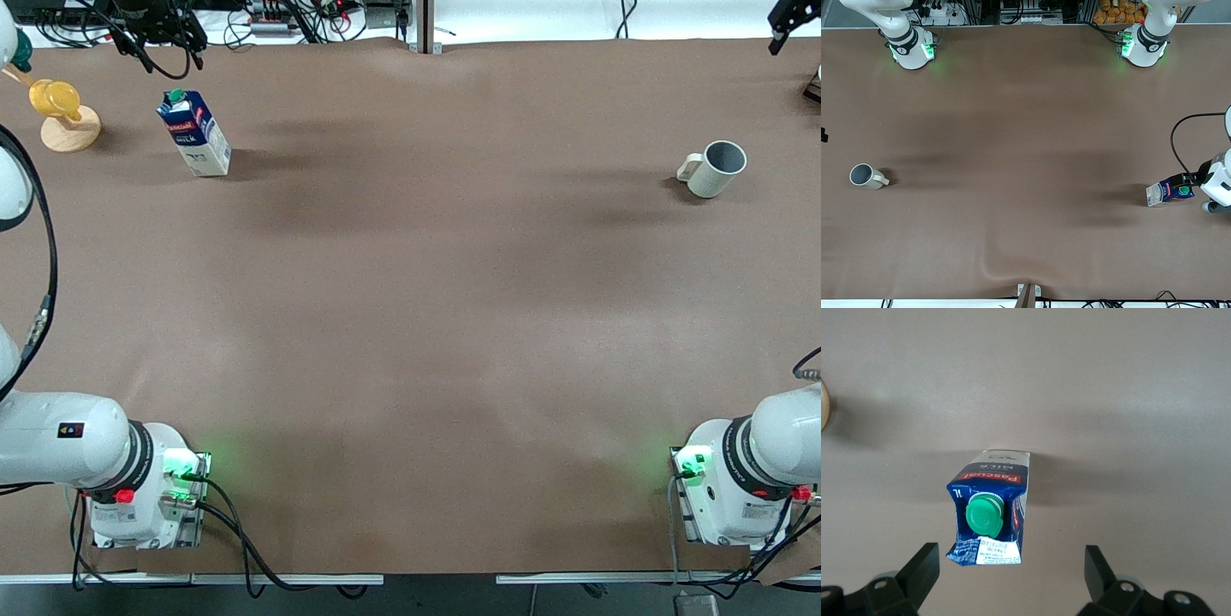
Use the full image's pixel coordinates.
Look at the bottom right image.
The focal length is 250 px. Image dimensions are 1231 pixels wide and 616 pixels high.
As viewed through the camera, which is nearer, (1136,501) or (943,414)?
(943,414)

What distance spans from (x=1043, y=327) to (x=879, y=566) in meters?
0.482

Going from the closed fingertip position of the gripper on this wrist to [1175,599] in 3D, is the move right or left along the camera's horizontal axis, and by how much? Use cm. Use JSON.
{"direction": "right", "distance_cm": 6.8}

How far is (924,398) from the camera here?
379mm

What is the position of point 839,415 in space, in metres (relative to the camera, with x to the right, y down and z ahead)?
(-0.295, -0.076, 0.384)

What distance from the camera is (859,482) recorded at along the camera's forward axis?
1.333ft

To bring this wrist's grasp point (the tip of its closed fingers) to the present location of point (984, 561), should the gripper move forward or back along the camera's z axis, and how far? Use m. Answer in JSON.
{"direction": "forward", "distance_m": 0.047}

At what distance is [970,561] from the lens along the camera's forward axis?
212mm

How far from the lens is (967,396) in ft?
1.242

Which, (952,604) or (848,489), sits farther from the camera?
(952,604)

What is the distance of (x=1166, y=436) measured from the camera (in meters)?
0.392

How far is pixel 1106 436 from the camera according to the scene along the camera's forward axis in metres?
0.391

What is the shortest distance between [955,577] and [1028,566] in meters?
0.133

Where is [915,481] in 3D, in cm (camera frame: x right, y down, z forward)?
(-18.5, 2.8, 40.6)

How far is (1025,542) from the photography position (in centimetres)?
42.9

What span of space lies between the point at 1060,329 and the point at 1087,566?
0.334 metres

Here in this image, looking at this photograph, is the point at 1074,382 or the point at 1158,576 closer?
the point at 1074,382

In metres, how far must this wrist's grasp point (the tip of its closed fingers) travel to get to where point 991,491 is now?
0.064

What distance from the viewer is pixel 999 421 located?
1.268ft

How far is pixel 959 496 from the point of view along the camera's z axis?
8.37 inches

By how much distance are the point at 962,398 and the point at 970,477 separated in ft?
0.642

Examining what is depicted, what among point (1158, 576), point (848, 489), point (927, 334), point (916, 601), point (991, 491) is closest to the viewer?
point (916, 601)

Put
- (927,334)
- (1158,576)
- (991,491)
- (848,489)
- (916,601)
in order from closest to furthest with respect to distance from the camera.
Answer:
(916,601) → (991,491) → (927,334) → (848,489) → (1158,576)

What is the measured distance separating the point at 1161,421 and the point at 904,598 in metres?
0.408

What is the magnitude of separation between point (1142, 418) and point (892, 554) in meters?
0.479

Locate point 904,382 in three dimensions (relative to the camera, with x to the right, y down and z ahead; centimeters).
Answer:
(-18.8, -12.5, 37.4)

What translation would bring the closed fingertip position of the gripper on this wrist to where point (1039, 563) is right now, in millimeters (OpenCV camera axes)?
(31, 112, 273)
